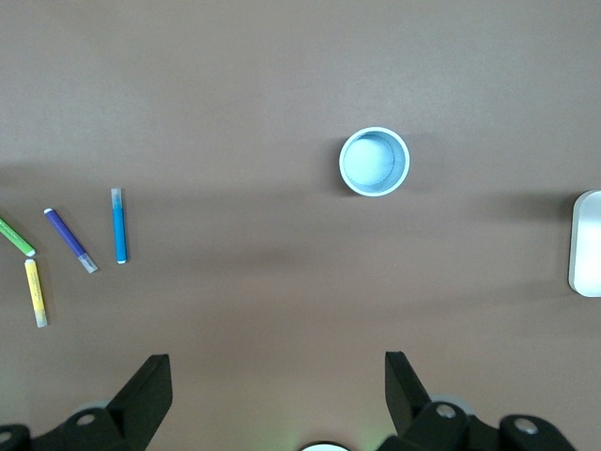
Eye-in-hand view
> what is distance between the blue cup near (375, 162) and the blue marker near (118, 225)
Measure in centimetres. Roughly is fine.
44 centimetres
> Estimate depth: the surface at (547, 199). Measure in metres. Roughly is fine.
0.55 metres
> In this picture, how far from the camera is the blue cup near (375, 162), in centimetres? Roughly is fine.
56 centimetres
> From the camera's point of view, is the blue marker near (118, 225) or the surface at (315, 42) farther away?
The blue marker near (118, 225)
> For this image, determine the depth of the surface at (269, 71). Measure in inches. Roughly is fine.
22 inches
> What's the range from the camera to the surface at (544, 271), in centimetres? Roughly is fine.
58 centimetres
